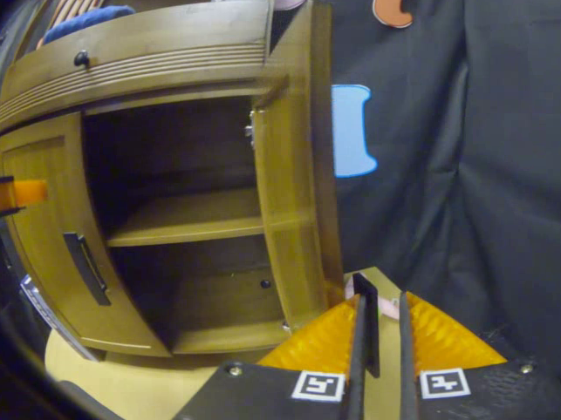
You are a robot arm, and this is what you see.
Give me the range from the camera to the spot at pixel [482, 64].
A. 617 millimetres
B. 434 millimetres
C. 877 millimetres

A

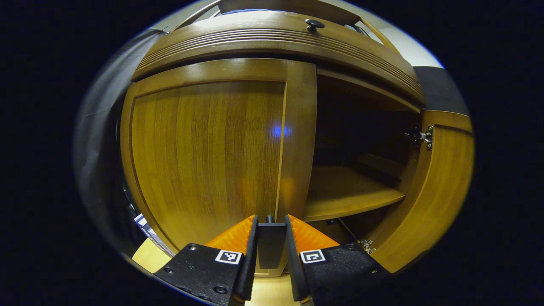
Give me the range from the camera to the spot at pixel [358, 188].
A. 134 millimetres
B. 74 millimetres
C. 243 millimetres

C

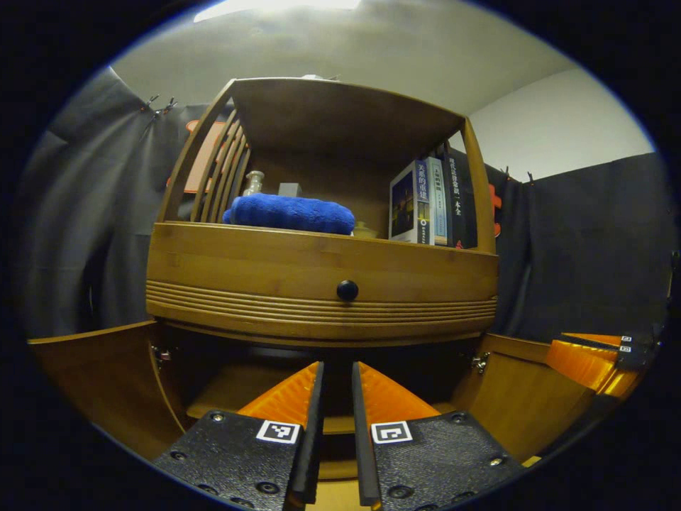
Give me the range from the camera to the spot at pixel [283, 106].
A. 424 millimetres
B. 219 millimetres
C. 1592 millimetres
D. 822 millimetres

A

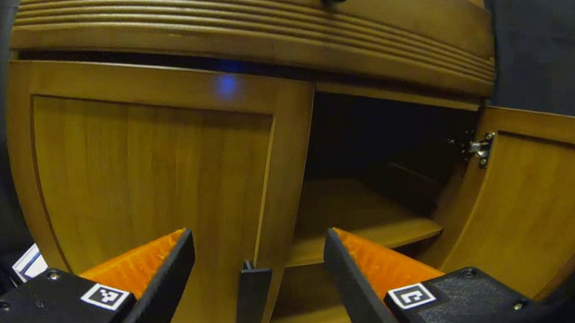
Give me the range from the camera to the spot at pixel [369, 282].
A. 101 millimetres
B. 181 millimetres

A

